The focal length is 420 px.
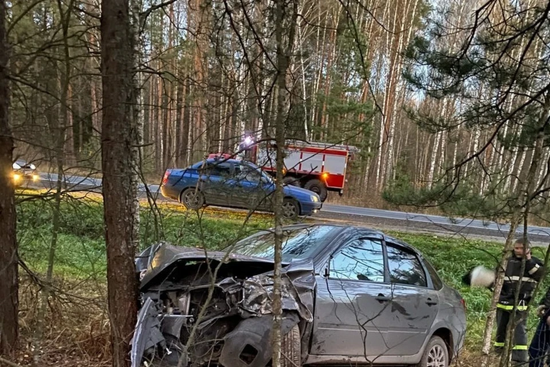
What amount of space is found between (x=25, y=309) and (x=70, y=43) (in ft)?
9.44

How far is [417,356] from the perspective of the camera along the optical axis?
4.36 m

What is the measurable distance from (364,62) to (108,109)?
6.37ft

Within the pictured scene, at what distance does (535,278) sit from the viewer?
5402 millimetres

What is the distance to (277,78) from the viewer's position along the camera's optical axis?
2.72m

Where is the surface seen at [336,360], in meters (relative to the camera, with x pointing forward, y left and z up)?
(3.71, -0.54, -1.55)

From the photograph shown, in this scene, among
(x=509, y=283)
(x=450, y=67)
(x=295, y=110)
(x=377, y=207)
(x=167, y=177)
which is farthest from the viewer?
(x=377, y=207)

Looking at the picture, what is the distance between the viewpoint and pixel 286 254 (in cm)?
395

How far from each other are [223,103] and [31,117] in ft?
7.89

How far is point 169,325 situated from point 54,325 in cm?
207

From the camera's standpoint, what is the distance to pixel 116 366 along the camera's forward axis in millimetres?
3006

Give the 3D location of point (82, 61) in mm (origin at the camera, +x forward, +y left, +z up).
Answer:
(4637, 2098, 1335)

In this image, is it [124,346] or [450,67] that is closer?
[124,346]

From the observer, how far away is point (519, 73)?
426 centimetres

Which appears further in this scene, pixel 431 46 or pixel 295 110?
pixel 431 46

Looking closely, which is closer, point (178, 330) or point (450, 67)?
point (178, 330)

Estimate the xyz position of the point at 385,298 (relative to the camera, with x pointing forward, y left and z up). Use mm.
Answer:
(3996, -1038, -1081)

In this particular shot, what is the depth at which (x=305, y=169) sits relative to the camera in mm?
16906

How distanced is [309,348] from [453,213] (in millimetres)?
4136

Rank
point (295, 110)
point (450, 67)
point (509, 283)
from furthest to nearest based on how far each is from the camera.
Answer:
point (509, 283), point (450, 67), point (295, 110)

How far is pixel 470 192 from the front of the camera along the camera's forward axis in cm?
700

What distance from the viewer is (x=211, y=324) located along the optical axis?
344 centimetres

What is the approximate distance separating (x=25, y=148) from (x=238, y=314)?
9.58 feet
